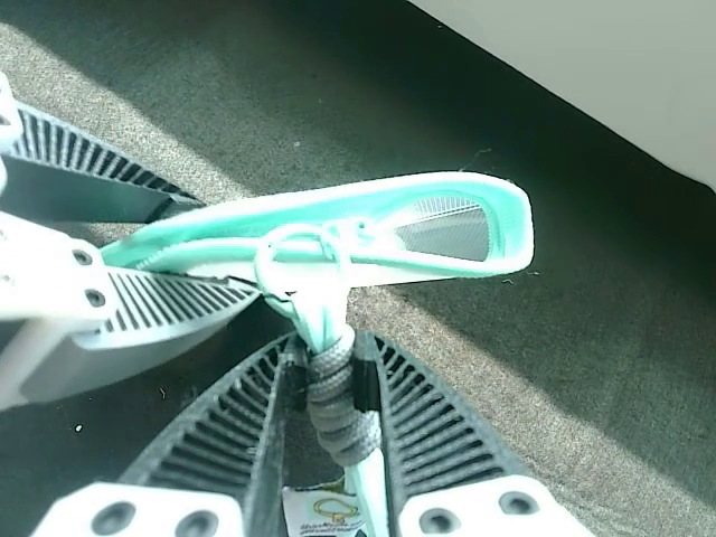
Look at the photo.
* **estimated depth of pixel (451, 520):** 7.5 centimeters.
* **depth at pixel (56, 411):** 29.1 centimeters.
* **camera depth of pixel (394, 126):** 41.3 centimeters.
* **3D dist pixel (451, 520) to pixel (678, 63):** 40.0 centimeters.
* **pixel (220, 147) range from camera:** 38.2 centimeters.
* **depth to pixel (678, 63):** 36.2 centimeters.
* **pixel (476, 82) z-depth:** 44.5 centimeters.
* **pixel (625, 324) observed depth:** 36.6 centimeters.
